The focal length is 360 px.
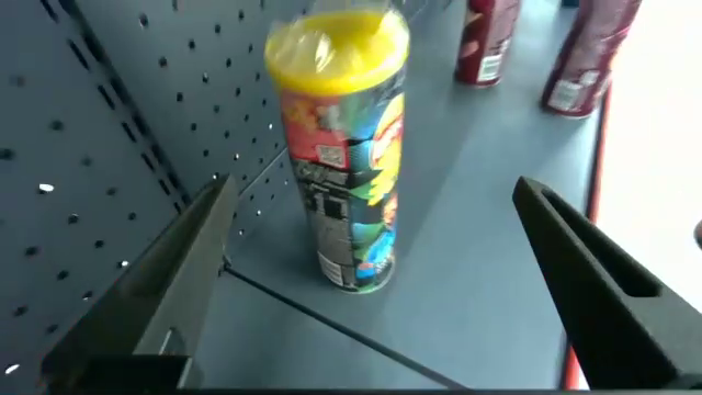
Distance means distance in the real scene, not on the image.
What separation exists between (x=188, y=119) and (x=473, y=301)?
271 millimetres

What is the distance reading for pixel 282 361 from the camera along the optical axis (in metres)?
0.284

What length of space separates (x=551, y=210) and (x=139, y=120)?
24.8cm

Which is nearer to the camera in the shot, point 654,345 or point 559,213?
point 654,345

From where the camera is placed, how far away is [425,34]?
66.9 centimetres

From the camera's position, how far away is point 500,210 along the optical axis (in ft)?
1.196

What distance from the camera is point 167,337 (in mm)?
78

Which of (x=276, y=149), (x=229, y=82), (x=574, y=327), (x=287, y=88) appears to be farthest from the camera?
(x=276, y=149)

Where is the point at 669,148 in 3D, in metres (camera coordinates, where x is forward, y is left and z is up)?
(0.414, -0.369, 0.065)

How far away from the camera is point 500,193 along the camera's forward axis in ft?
1.245

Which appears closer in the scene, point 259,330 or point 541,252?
point 541,252

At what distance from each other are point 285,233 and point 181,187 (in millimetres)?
116

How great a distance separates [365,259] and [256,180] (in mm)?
147

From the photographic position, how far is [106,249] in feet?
0.807

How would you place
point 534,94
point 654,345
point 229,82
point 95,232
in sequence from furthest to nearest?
point 534,94, point 229,82, point 95,232, point 654,345

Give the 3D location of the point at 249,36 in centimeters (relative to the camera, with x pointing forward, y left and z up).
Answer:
(30.1, 8.4, 14.1)

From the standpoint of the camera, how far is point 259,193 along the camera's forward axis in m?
0.363

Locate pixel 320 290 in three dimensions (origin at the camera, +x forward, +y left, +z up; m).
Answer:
(0.322, 0.026, -0.077)

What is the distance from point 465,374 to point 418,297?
6.8 centimetres

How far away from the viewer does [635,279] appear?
0.082 m

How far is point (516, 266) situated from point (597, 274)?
257 mm

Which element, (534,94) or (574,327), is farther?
(534,94)

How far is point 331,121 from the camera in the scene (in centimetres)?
18.0
